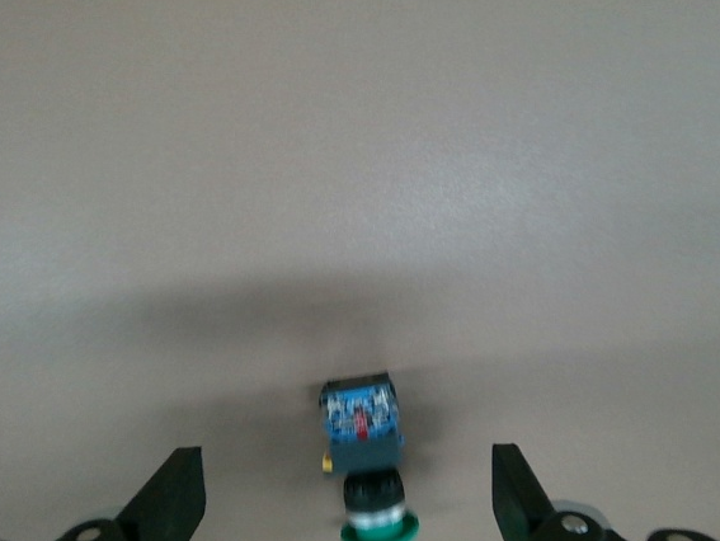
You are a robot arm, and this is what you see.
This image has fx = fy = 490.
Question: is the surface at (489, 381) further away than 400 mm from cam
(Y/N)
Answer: N

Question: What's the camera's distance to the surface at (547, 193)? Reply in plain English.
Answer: Depth: 232 mm.

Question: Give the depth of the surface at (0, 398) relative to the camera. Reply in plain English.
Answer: The surface at (0, 398) sits about 244 mm away.

